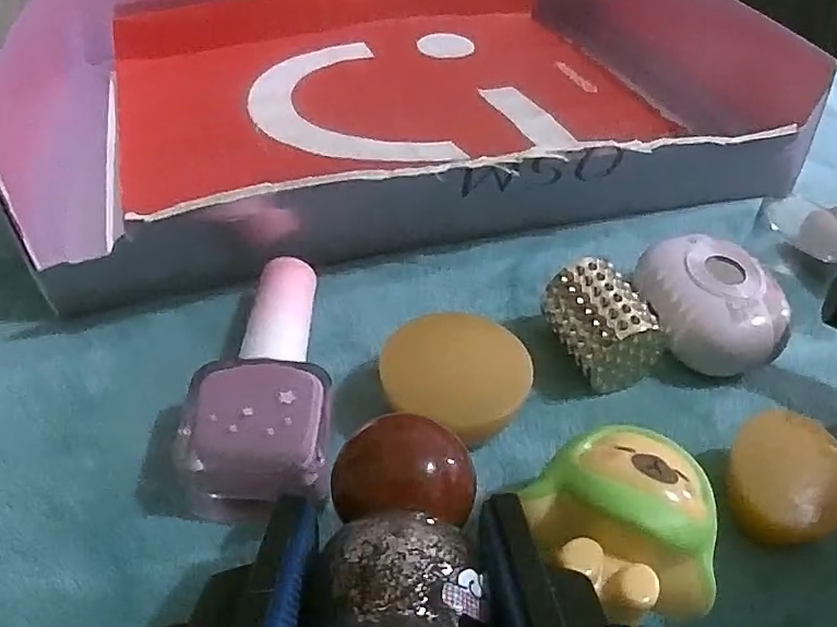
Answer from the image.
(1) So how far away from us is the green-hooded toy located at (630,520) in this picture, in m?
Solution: 0.116 m
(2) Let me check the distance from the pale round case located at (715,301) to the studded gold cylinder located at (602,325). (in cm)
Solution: 3.8 cm
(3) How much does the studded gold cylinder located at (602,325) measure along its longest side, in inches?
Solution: 1.5 in
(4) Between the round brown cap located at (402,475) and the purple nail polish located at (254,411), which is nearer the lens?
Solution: the round brown cap
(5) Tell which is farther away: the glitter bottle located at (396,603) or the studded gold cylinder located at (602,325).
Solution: the studded gold cylinder
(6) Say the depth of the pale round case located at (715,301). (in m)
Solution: 0.178 m
